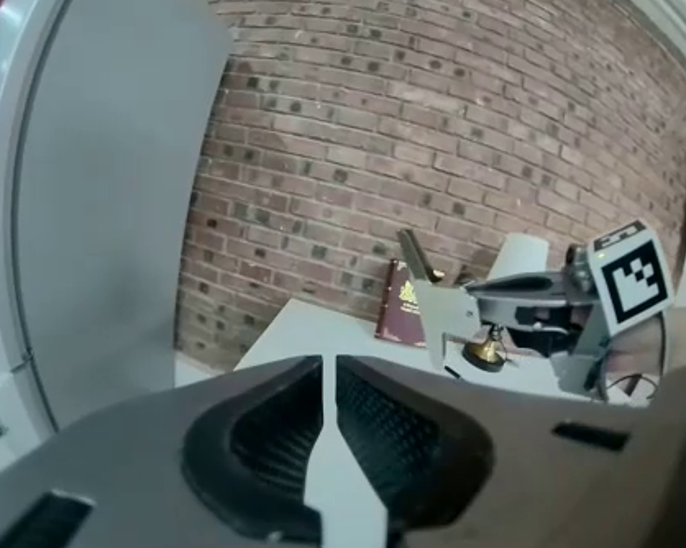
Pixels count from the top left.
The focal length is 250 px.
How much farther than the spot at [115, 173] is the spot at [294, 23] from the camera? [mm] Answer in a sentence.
The spot at [294, 23] is farther from the camera than the spot at [115, 173] by 178 millimetres.
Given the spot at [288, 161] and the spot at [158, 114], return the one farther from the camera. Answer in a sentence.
Between the spot at [288, 161] and the spot at [158, 114], the more distant from the lens is the spot at [288, 161].
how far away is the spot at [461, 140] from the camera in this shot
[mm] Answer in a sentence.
The distance from the camera to the spot at [461, 140] is 622 millimetres.
